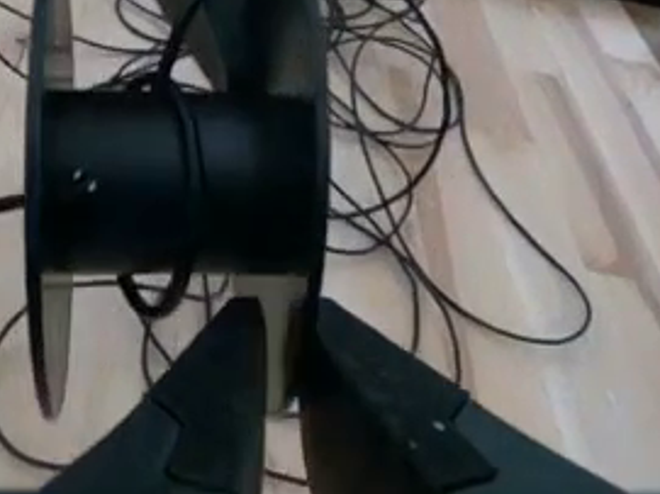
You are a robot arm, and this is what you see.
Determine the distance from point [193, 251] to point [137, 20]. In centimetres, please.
40.0 centimetres.
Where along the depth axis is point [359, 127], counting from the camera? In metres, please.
0.458 metres.
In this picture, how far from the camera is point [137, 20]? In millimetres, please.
473 millimetres.
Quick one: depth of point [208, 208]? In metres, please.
0.110 metres.
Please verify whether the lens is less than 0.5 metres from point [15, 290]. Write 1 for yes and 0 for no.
1
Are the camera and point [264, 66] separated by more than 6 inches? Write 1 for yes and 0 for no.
0
